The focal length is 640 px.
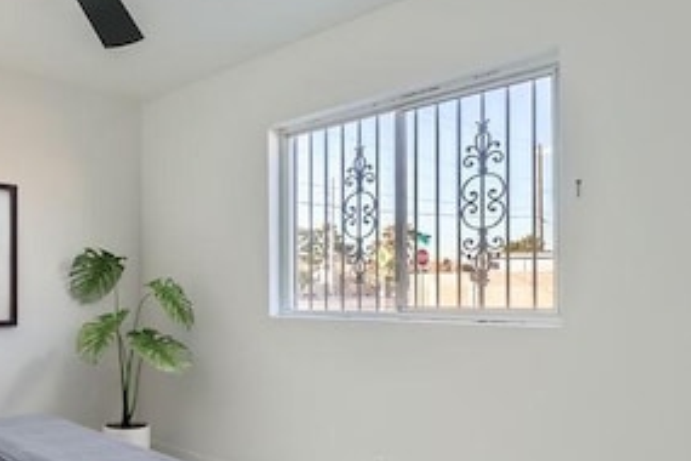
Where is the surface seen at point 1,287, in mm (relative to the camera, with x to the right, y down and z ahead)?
(-1999, 327, 3440)

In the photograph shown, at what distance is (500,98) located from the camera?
2.84 meters

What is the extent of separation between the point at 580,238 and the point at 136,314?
2849mm

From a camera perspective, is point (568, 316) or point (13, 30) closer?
point (568, 316)

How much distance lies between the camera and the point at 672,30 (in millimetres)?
2383

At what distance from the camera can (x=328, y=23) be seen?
3.23 m

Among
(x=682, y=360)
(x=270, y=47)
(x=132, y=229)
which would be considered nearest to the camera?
(x=682, y=360)

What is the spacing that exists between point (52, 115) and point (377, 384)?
2.54 metres

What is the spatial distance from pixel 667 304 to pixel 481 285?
70cm

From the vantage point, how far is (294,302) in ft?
11.6

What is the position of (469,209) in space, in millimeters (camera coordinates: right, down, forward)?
(491, -74, 2867)

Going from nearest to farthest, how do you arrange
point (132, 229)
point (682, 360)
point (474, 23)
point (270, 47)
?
point (682, 360)
point (474, 23)
point (270, 47)
point (132, 229)

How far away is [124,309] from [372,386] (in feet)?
6.36

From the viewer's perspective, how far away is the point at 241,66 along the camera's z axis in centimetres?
369

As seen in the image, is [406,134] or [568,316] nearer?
[568,316]

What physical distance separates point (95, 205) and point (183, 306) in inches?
37.2

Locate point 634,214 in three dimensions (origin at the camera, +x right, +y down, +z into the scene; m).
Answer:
(0.95, -0.04, 2.41)

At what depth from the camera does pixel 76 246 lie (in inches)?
152

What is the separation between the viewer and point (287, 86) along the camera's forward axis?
136 inches

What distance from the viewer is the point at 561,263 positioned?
2.56 m

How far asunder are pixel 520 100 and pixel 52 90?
8.89ft

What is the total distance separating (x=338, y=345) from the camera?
315 centimetres

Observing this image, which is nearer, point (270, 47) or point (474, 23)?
point (474, 23)
